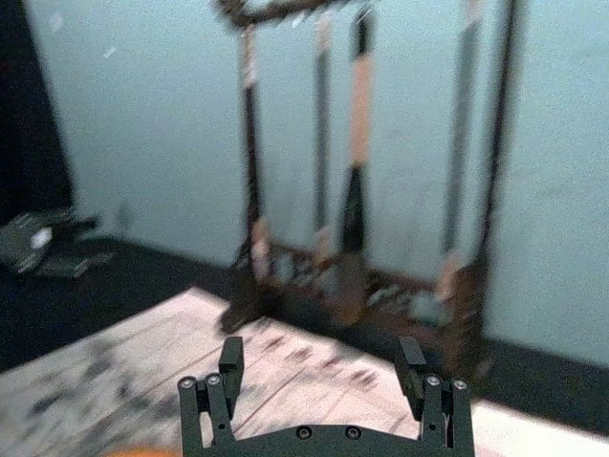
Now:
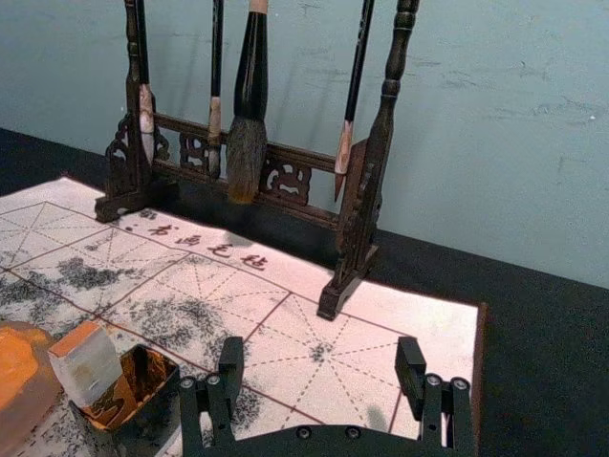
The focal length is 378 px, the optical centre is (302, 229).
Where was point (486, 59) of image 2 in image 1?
[585, 166]
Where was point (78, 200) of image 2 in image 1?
[206, 310]
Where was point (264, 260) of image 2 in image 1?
[372, 377]
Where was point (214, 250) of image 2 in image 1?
[325, 365]
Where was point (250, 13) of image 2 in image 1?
[350, 167]
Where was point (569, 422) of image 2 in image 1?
out of view
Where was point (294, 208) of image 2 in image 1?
[399, 324]
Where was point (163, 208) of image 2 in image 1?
[275, 317]
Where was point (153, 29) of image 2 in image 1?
[262, 159]
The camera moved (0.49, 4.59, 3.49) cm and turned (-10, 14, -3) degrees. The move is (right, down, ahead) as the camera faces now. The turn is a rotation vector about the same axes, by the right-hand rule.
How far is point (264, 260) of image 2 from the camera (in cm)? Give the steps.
Same point in image 1: (372, 377)
Lens distortion: small
Corrected for the turn = (372, 377) rotated by (10, -14, 3) degrees = (272, 304)
Disparity in y = 304 − 260 = 44 px
Pixels from centre = 304 − 229 = 75 px
Depth = (focal length × move down − pixels from centre × move ahead) / disparity = (378 × 4.59 − 75 × 3.49) / 44 = (1735.02 − 261.75) / 44 = 1473.27 / 44 = 33.5 cm
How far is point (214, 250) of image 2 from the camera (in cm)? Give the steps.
Same point in image 1: (325, 365)
Lens distortion: small
Corrected for the turn = (325, 365) rotated by (10, -14, 3) degrees = (227, 294)
Disparity in y = 294 − 250 = 44 px
Pixels from centre = 294 − 229 = 65 px
Depth = (focal length × move down − pixels from centre × move ahead) / disparity = (378 × 4.59 − 65 × 3.49) / 44 = (1735.02 − 226.85) / 44 = 1508.17 / 44 = 34.3 cm
